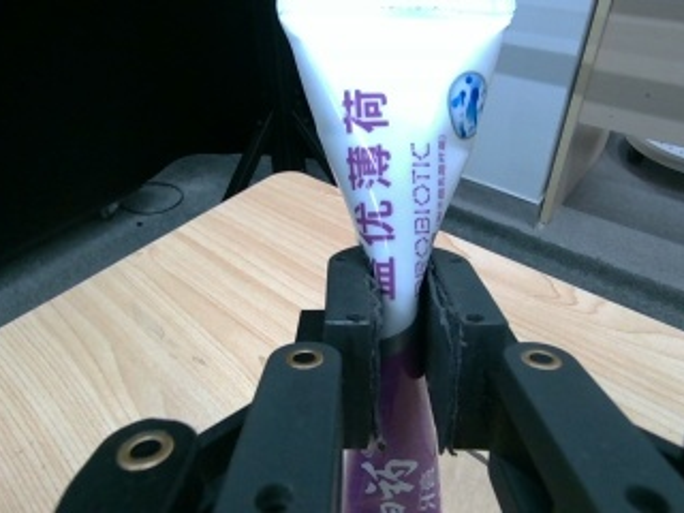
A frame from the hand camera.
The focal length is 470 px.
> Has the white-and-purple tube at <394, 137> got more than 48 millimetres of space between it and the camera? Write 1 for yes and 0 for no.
1
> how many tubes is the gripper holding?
the gripper is holding one tube.
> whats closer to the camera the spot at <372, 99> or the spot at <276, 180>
the spot at <372, 99>
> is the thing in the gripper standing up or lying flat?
standing upright
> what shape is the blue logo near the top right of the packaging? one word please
oval
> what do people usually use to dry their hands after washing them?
a towel
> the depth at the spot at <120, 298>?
approx. 340 millimetres
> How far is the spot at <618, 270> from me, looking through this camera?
approx. 1209 millimetres
